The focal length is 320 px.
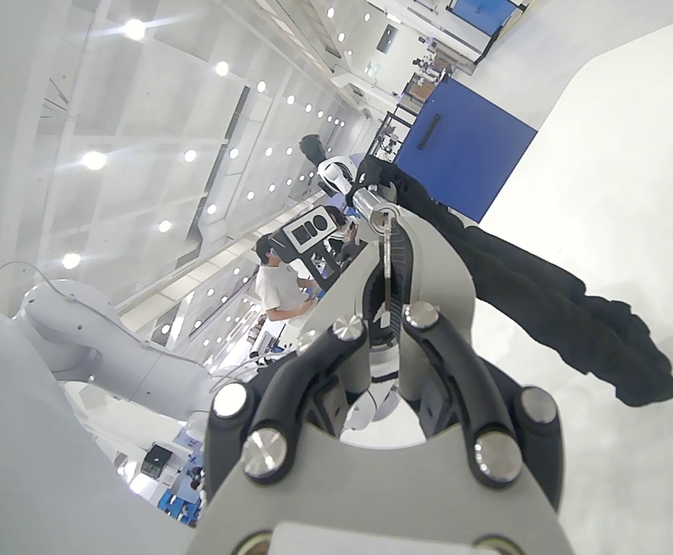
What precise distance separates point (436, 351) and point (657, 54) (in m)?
0.579

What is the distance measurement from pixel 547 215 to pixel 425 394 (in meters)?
0.478

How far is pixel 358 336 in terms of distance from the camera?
88mm

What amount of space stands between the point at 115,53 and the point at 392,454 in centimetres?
424.8

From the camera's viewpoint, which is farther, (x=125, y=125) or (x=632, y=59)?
(x=125, y=125)

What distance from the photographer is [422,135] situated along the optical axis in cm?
104.6

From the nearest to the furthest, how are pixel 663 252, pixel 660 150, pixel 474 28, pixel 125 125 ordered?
pixel 663 252
pixel 660 150
pixel 125 125
pixel 474 28

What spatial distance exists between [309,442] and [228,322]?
5961 millimetres

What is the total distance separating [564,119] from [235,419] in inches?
27.45

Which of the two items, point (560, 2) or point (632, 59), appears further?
point (560, 2)

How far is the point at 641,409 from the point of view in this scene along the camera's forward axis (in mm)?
213

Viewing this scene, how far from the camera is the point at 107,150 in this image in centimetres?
346.2

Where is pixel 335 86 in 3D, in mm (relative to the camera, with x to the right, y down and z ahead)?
(-18, -3659, 5655)

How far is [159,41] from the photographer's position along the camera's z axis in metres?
3.199

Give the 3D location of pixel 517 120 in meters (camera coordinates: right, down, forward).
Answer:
(0.653, -0.561, 1.008)

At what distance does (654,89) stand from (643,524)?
47.1 centimetres

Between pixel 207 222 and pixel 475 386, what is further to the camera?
pixel 207 222

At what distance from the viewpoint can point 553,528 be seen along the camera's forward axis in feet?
0.167

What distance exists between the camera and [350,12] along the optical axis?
501.2cm

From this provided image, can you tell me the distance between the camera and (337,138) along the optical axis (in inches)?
225.63

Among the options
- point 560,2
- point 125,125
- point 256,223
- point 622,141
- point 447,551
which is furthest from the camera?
point 256,223

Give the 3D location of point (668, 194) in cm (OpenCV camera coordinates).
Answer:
(32.6, -7.8, 25.9)

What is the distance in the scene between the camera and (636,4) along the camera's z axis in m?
1.371
